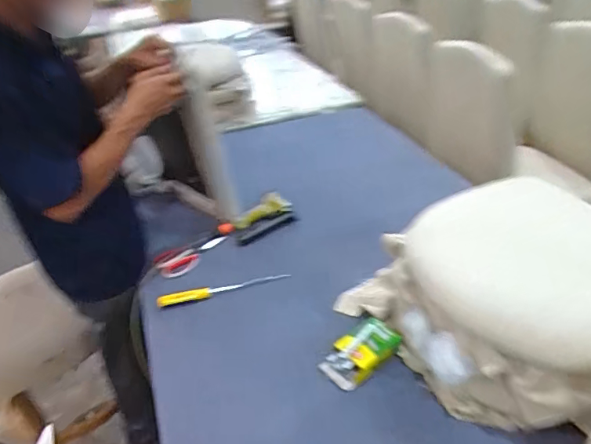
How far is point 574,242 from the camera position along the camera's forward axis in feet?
2.714

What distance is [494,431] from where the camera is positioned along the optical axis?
30.29 inches

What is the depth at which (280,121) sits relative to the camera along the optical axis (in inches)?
75.73

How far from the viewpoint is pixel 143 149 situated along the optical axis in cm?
140.4

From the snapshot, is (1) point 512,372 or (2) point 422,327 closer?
(1) point 512,372

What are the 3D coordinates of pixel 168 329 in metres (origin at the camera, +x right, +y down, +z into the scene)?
(-0.285, 0.242, 1.026)

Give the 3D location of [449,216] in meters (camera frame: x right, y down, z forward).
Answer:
(0.320, -0.012, 0.949)

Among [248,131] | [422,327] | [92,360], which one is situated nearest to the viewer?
[422,327]

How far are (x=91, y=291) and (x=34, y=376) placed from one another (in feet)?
1.382

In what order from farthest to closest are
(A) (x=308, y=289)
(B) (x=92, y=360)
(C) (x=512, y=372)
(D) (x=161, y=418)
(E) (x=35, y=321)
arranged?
1. (B) (x=92, y=360)
2. (E) (x=35, y=321)
3. (A) (x=308, y=289)
4. (D) (x=161, y=418)
5. (C) (x=512, y=372)

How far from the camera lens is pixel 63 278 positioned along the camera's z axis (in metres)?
1.152

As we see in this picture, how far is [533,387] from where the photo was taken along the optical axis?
2.270ft

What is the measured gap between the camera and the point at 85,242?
109.1 centimetres

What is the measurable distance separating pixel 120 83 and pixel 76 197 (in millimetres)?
389

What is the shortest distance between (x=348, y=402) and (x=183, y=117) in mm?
780

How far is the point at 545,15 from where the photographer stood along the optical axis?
1999 millimetres

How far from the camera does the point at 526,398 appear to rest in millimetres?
707

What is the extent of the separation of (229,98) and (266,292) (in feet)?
3.911

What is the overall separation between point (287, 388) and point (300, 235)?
0.401 metres

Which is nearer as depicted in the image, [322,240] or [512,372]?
[512,372]

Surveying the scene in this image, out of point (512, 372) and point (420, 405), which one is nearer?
point (512, 372)

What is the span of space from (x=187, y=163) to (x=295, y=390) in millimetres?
720

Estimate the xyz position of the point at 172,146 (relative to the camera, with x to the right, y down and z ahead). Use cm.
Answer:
(-35.2, -21.7, 130.9)
